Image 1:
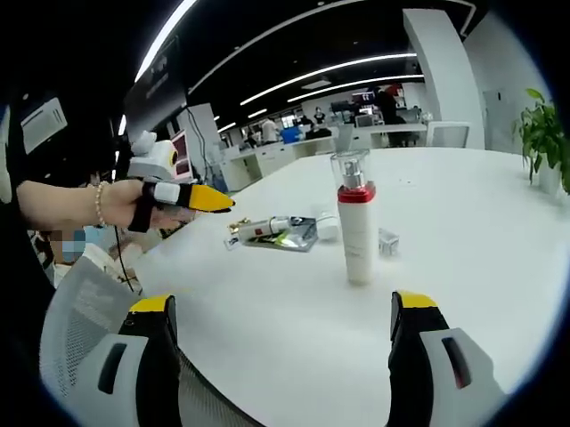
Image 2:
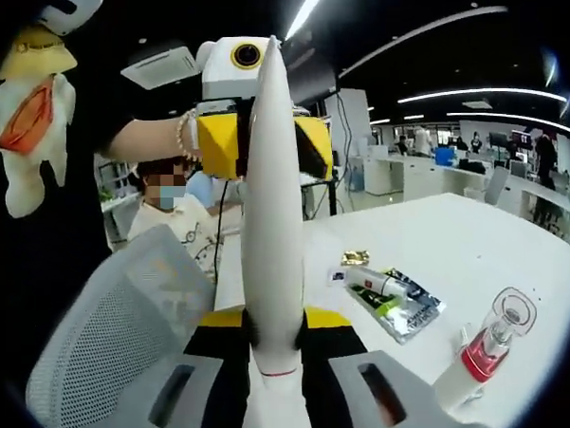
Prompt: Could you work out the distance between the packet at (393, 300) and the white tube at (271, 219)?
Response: 31.0cm

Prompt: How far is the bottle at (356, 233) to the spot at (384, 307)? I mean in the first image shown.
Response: 10.0cm

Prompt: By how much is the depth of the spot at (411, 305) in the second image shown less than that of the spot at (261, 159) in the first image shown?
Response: 284.3cm

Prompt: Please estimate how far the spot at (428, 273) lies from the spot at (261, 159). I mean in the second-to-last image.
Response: 313.0cm

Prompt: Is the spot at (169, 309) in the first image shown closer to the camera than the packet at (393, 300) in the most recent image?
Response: yes

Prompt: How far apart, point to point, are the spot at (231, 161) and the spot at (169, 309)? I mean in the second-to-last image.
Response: 395.8cm

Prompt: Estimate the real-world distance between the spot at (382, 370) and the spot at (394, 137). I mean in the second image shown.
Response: 593.9cm

